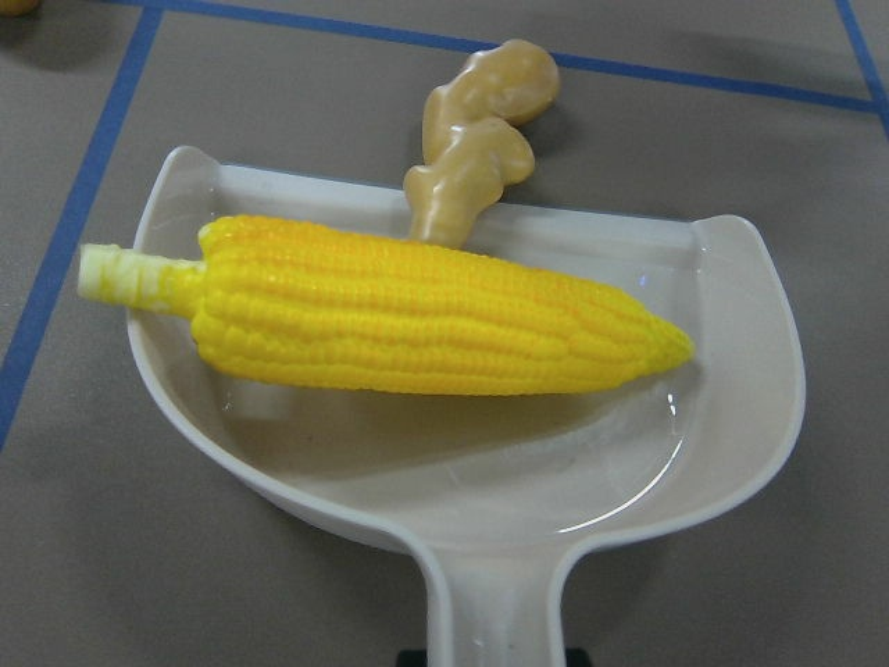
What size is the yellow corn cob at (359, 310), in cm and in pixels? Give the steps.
Real size ≈ 20.8 cm
Opposite edges: (79, 277), (692, 351)
Size in pixels = √((692 - 79)² + (351 - 277)²) = 617 px
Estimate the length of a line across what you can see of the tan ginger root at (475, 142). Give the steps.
Real size ≈ 5.2 cm
Opposite edges: (423, 125), (534, 161)
Size in pixels = √((534 - 423)² + (161 - 125)²) = 117 px
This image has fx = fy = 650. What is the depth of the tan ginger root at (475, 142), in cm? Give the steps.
Depth = focal length × real size / size in pixels = 650 × 5.2 / 117 = 28.9 cm
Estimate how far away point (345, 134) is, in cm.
29.9
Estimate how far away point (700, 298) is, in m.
0.276
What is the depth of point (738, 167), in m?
0.323
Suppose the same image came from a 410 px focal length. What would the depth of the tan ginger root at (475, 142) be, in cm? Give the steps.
Depth = focal length × real size / size in pixels = 410 × 5.2 / 117 = 18.2 cm
